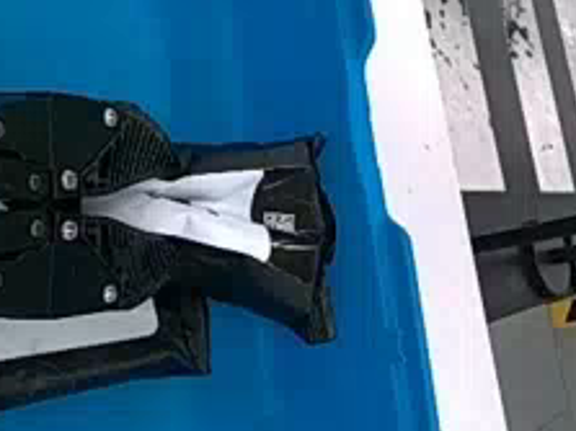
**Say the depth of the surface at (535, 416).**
About 5.8 feet from the camera.

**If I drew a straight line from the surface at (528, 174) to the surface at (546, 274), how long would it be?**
About 1.3 feet.

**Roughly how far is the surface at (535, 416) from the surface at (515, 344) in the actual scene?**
Best guess: 0.8 feet.

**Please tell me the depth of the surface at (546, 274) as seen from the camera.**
Close to 6.4 feet.

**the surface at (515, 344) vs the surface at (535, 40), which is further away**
Farther: the surface at (535, 40)

